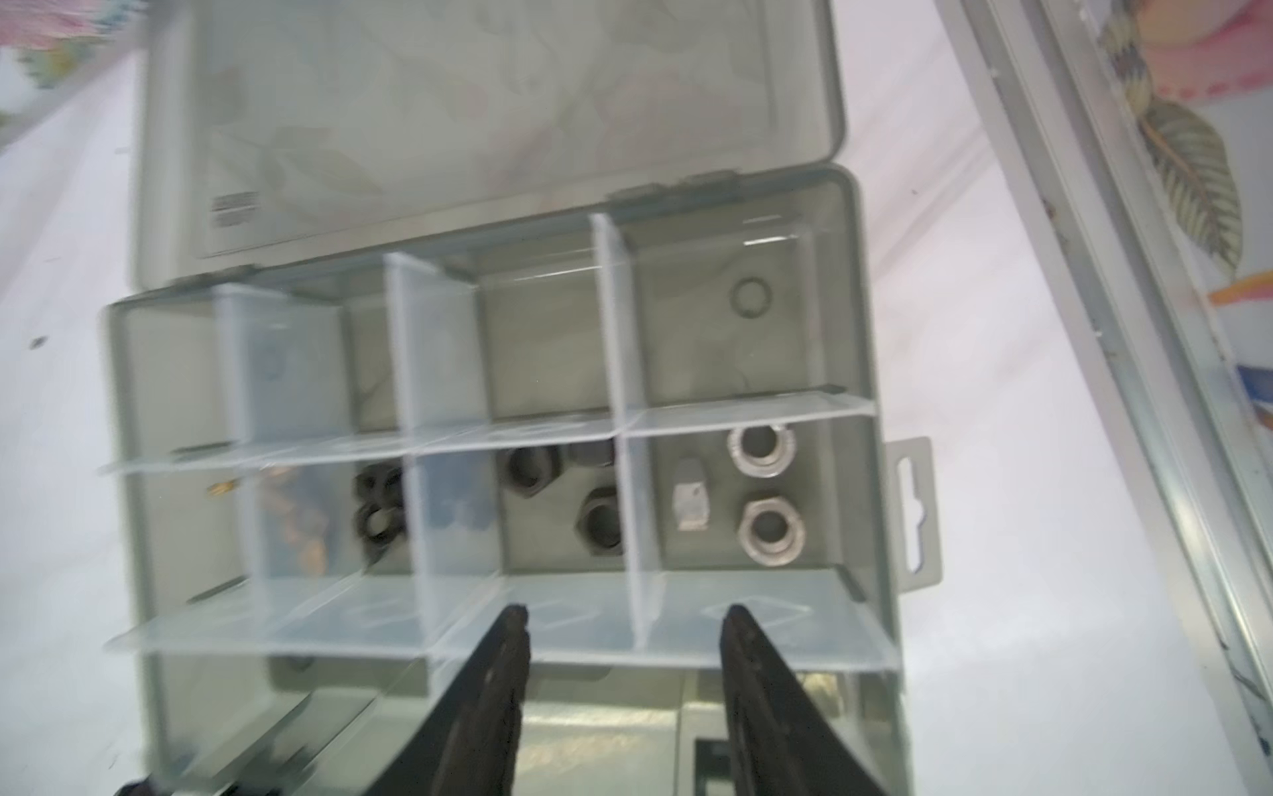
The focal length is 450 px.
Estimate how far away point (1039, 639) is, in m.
0.165
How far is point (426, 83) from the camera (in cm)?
21.0
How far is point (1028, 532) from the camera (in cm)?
16.5
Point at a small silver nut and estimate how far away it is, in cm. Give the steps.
Position in the image: (771, 529)
Edge pixels: (739, 536), (805, 527)
Size in pixels = sqrt((805 - 739)^2 + (536 - 527)^2) = 67 px
Physical size ≈ 2.5 cm
Depth = focal length * physical size / size in pixels = 450 * 2.5 / 67 = 16.8 cm
